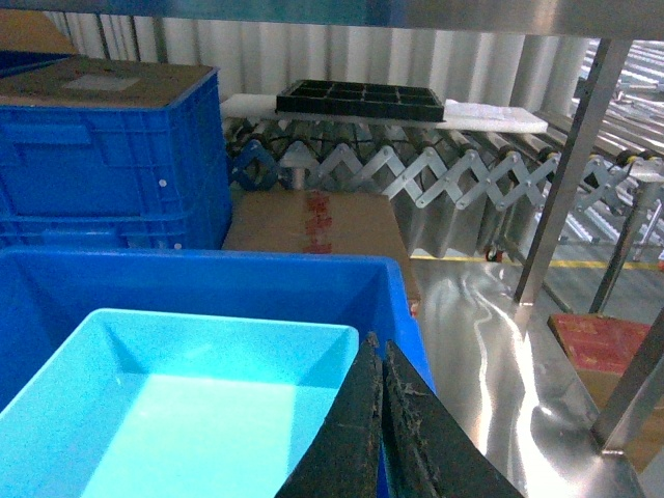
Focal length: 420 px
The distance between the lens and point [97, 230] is 62.4 centimetres.
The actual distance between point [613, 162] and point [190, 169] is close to 108.4 centimetres.
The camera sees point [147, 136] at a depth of 57.0 centimetres.
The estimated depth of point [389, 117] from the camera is 116.2 centimetres.
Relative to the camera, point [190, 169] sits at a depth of 65.4 centimetres.
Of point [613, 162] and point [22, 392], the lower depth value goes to point [22, 392].
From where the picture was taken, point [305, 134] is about 111.1 centimetres away.
